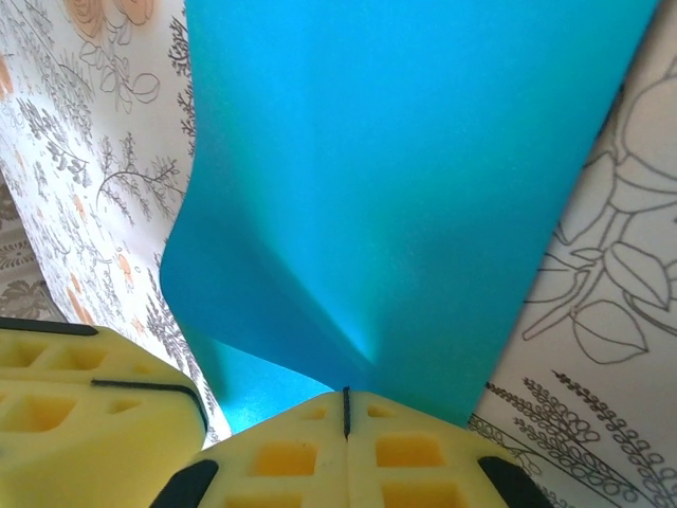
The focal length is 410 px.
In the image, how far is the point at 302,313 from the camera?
0.336 ft

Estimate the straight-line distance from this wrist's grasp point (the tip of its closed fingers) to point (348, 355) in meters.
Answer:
0.012

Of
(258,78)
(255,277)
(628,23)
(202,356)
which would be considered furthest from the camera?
(202,356)

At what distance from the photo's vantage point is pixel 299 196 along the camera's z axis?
0.290 ft

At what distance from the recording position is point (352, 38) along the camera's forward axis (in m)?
0.067

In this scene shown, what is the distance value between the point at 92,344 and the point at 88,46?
11.0 cm

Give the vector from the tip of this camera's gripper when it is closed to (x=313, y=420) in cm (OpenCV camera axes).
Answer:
(-0.6, -0.5, -1.7)

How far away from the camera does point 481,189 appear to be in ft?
0.200

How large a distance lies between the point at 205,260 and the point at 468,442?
0.085 meters

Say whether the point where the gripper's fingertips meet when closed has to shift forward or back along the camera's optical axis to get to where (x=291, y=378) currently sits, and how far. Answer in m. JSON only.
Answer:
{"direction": "forward", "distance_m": 0.022}

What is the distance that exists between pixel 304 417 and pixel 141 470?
3.7 cm

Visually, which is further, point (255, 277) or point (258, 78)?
point (255, 277)

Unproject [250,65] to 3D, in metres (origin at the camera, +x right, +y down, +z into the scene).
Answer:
(-0.019, -0.040, 0.087)

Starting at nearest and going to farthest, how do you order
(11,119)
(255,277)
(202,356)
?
(255,277) < (202,356) < (11,119)

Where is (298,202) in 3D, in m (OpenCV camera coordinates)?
(-0.009, -0.011, 0.089)

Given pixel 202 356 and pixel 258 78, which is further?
pixel 202 356

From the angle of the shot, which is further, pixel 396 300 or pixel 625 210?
pixel 396 300

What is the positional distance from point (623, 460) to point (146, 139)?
0.151 metres

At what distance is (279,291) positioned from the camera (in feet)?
0.347

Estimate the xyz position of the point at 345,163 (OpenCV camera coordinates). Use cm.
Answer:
(0.1, -1.7, 7.7)

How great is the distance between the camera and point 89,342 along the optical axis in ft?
0.340

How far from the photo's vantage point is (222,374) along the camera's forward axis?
5.41 inches

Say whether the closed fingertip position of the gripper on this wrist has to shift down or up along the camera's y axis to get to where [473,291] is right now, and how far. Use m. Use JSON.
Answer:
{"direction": "up", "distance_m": 0.029}

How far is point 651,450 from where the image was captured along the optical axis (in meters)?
0.057

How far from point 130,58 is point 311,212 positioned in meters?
0.088

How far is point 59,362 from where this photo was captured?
0.096 metres

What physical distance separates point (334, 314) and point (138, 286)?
155 millimetres
